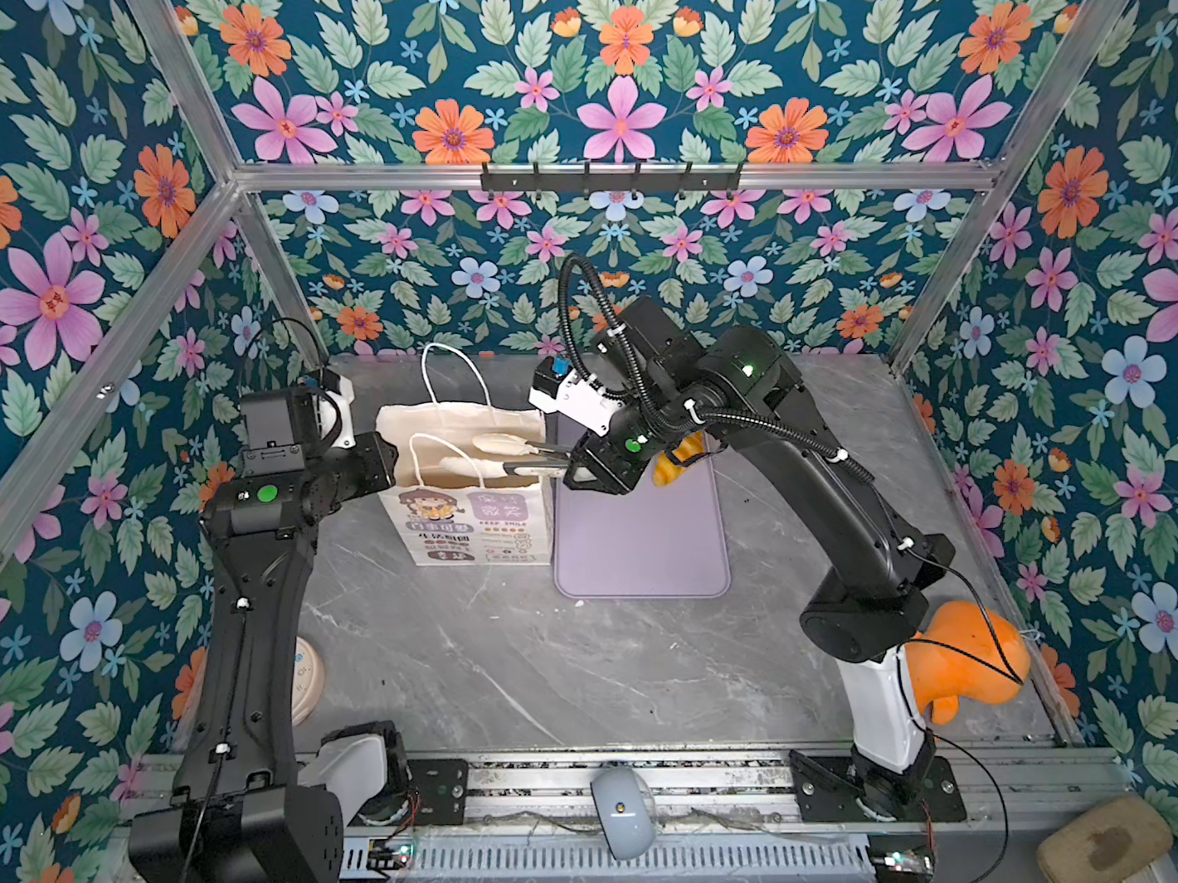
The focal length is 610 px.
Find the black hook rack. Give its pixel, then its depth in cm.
(492, 180), 93.2 cm
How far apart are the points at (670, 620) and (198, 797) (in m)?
0.644
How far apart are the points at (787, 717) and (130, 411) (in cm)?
95.2
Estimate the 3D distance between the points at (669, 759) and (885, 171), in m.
0.925
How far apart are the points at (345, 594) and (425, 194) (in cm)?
64.6
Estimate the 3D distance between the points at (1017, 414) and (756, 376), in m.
0.737
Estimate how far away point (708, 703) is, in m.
0.831
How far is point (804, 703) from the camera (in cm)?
82.8
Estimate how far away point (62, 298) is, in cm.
67.2
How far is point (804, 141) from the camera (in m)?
0.921
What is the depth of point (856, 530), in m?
0.473
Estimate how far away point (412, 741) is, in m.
0.811
